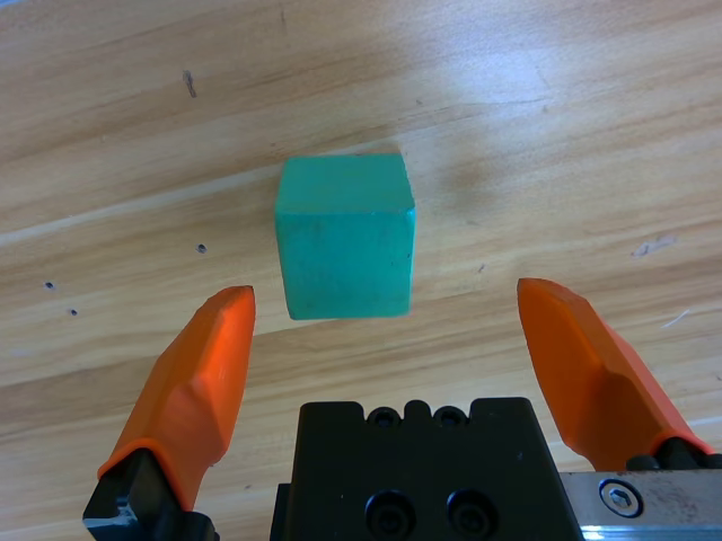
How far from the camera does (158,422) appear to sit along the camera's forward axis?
0.084 meters

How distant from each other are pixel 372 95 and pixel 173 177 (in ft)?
0.250

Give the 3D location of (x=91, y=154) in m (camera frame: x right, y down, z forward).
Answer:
(-0.092, -0.041, 0.152)

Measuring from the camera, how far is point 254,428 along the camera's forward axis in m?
0.255

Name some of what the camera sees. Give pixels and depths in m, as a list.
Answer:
- green cube [344,236]: 0.127 m

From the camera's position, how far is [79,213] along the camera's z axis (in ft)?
0.543

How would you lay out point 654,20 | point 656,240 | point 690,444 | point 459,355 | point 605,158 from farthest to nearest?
point 459,355, point 656,240, point 605,158, point 654,20, point 690,444

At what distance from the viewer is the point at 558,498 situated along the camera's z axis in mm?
61

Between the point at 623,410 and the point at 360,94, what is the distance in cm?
11.4

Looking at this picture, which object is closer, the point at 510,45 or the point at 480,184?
the point at 510,45

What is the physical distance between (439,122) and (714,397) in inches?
9.38

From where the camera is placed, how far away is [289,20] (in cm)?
12.9

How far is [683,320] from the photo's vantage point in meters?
0.212

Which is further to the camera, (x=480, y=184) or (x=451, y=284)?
(x=451, y=284)

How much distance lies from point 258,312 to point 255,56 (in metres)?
0.107

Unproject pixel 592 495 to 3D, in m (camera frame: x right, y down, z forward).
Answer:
(0.035, 0.033, 0.066)

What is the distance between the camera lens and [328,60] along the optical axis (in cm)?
13.6

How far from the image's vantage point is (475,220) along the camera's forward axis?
0.569 feet
